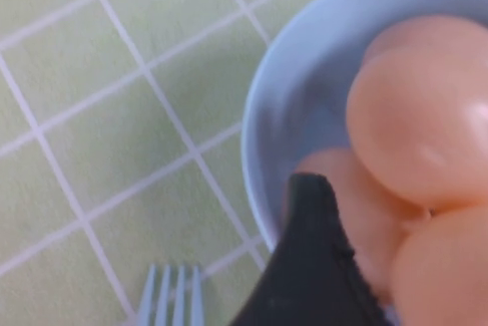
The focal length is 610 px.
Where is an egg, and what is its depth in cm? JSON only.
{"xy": [440, 132], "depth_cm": 15.4}
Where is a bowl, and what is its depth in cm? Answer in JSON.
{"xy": [296, 104], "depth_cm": 22.6}
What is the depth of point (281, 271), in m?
0.077
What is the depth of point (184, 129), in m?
0.248
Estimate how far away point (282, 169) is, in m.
0.213
